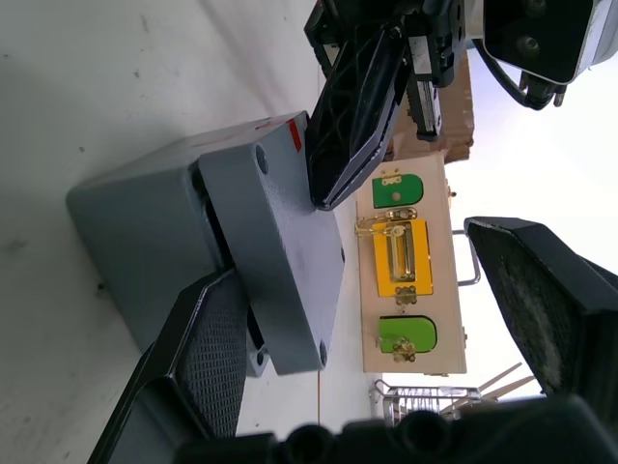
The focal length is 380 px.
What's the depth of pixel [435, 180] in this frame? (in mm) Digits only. 478
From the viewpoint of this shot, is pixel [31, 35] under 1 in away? No
